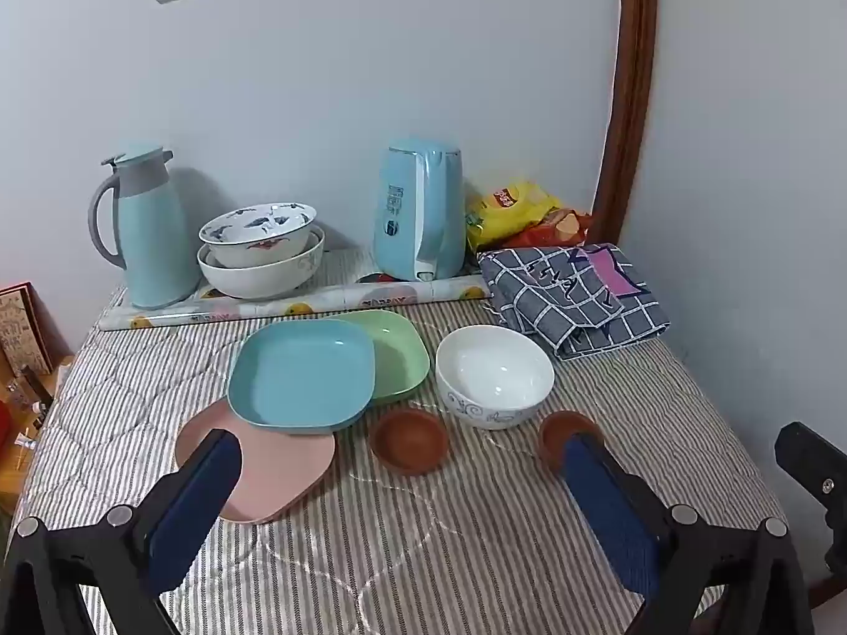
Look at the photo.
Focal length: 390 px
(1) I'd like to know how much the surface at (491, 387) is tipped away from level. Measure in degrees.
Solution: 30
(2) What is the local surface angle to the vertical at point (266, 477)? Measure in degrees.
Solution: 84
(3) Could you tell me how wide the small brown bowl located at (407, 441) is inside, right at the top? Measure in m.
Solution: 0.061
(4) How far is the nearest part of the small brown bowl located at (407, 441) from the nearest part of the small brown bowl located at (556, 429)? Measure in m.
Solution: 0.086
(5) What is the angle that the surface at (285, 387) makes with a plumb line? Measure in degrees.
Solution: 83
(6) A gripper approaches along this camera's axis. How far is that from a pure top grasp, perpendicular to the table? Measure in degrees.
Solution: 53
